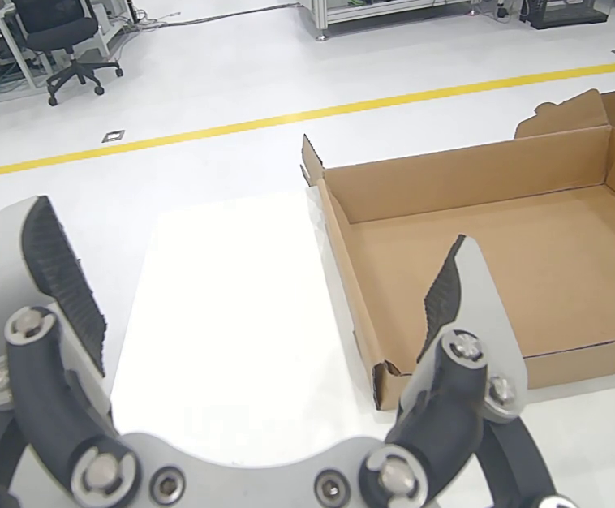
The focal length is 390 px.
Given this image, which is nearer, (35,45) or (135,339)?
(135,339)

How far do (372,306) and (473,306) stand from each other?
0.269 meters

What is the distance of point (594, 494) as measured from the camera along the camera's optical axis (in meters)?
0.259

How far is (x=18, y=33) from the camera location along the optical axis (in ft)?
8.817

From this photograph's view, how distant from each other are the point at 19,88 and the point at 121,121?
1.539 m

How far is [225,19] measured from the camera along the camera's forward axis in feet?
11.451

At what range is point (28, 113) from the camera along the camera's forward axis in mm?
2531

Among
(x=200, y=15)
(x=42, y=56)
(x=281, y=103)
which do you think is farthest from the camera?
(x=200, y=15)

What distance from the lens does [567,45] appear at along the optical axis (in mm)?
2442

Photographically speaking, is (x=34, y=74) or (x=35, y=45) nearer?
(x=35, y=45)

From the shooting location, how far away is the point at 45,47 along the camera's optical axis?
2.439 m

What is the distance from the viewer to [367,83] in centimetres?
231.7

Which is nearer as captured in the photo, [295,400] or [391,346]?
[295,400]

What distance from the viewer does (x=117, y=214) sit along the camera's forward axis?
5.396 feet

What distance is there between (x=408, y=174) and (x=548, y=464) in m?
0.274

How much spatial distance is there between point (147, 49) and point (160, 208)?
2.443 meters

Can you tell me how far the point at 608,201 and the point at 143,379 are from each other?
1.634 feet

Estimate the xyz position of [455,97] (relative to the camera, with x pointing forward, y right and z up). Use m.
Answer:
(2.095, 0.782, 0.825)

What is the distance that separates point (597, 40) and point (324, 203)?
9.912 feet

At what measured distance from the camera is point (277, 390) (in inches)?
12.53

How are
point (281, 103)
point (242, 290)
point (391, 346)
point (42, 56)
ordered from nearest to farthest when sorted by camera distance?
point (391, 346) → point (242, 290) → point (281, 103) → point (42, 56)

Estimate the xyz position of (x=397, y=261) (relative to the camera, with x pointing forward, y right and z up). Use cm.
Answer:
(40.2, 8.7, -0.7)

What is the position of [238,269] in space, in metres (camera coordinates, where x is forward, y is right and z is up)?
(0.412, -0.074, -0.016)
